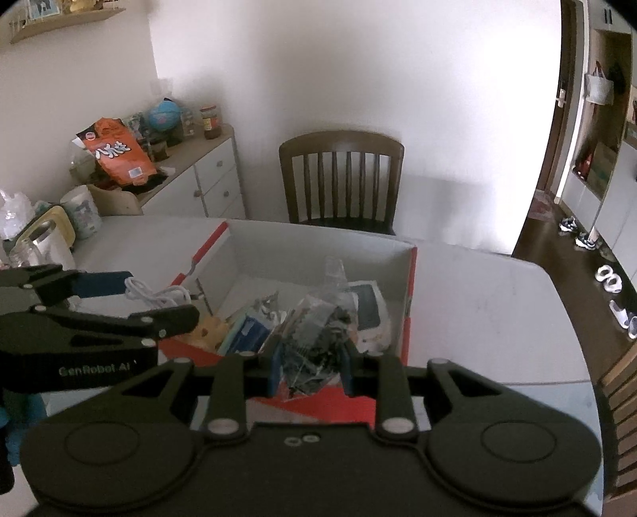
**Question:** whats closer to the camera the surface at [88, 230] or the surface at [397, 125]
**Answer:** the surface at [88, 230]

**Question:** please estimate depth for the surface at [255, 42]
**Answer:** roughly 32.8 inches

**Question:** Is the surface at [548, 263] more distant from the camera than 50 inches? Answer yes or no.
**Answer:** yes

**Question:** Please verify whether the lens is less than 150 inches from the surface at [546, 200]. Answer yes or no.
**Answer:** yes

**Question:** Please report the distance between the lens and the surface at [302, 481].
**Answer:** roughly 1.6 inches

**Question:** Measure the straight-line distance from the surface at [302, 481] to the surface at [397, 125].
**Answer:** roughly 44.2 inches

